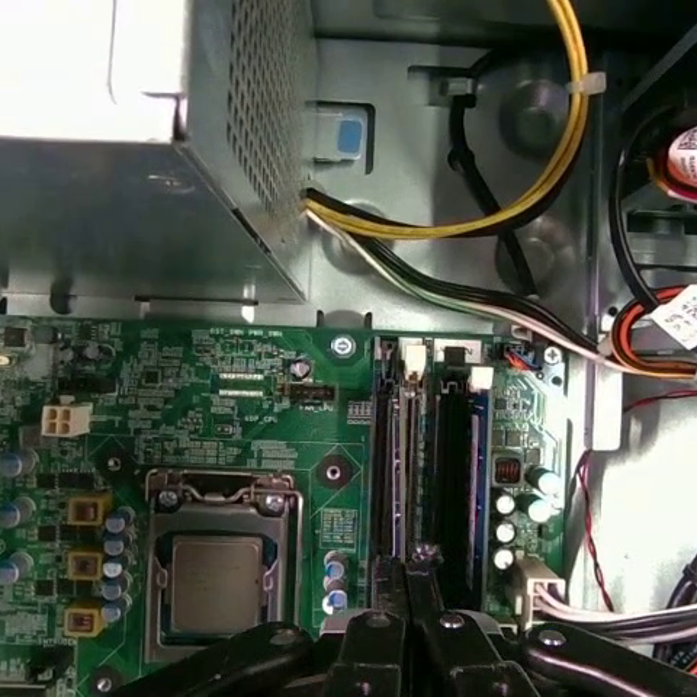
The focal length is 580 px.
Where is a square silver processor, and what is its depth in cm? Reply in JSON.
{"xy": [217, 574], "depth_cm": 19.1}
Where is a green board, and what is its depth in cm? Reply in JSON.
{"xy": [188, 395], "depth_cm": 19.8}
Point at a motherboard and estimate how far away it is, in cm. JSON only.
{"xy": [132, 492], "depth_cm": 19.7}
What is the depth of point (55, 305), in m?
0.205
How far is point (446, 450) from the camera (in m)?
0.188
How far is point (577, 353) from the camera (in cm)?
20.8
